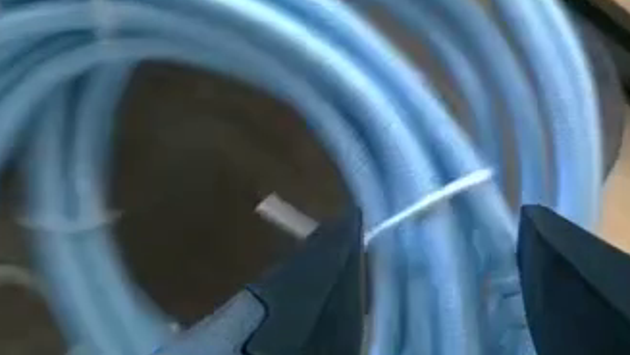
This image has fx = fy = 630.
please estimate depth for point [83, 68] 5 inches
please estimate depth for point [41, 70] 5 inches
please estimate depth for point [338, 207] 8 inches
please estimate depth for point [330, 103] 5 inches
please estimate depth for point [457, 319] 4 inches
